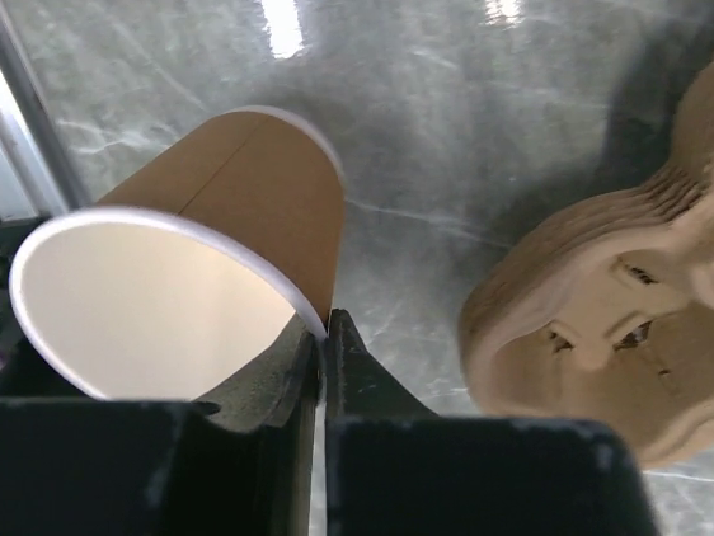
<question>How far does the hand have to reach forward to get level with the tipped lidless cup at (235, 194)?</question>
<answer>Around 0.5 in to go.</answer>
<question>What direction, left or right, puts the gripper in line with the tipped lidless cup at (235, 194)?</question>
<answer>The answer is left.</answer>
